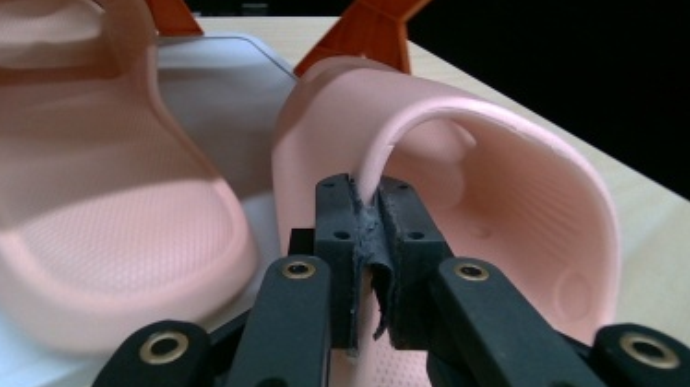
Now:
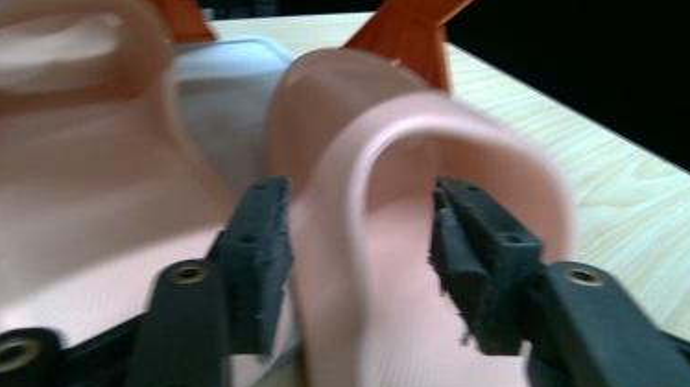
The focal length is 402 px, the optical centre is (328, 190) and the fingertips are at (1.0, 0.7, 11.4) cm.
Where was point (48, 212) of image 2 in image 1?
[40, 162]
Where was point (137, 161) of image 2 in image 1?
[121, 126]
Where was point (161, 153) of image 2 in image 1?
[143, 121]
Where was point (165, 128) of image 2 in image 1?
[147, 99]
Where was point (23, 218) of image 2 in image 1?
[16, 165]
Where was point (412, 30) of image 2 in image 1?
[378, 25]
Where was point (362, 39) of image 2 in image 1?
[335, 35]
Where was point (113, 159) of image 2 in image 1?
[99, 124]
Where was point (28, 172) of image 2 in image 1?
[21, 130]
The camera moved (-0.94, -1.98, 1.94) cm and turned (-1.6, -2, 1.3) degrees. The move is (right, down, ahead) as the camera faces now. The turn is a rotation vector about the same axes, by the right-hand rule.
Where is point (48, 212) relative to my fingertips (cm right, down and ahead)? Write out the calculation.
Same point in image 1: (40, 162)
Lens distortion: small
With the camera's turn undone = (40, 162) rotated by (1.6, 2, -1.3) degrees = (59, 158)
Parallax in y = 158 - 212 = -54 px
Pixels from centre = 158 - 190 = -32 px
Depth = (focal length × move down - pixels from centre × move ahead) / parallax = (402 × (-1.98) - (-32) × 1.94) / (-54) = (-795.96 - (-62.08)) / (-54) = -733.88 / (-54) = 13.6 cm
Right of the camera = (x - centre x) × depth / focal length = (48 - 328) × 13.6 / 402 = -9.5 cm
Down from the camera = (y - centre y) × depth / focal length = (212 - 190) × 13.6 / 402 = 0.7 cm
Offset = (right, down, depth) - fingertips = (-9.5, 0.7, 13.6) - (1.0, 0.7, 11.4) = (-10.5, 0.0, 2.2) cm
Between the fingers? no
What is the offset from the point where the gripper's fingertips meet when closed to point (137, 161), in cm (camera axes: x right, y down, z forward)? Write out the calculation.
Same point in image 1: (121, 126)
Lens distortion: small
With the camera's turn undone = (121, 126) rotated by (1.6, 2, -1.3) degrees = (136, 120)
Parallax in y = 120 - 161 = -41 px
Pixels from centre = 120 - 190 = -70 px
Depth = (focal length × move down - pixels from centre × move ahead) / parallax = (402 × (-1.98) - (-70) × 1.94) / (-41) = (-795.96 - (-135.8)) / (-41) = -660.16 / (-41) = 16.1 cm
Right of the camera = (x - centre x) × depth / focal length = (137 - 328) × 16.1 / 402 = -7.6 cm
Down from the camera = (y - centre y) × depth / focal length = (161 - 190) × 16.1 / 402 = -1.2 cm
Offset = (right, down, depth) - fingertips = (-7.6, -1.2, 16.1) - (1.0, 0.7, 11.4) = (-8.6, -1.9, 4.7) cm
Between the fingers? no
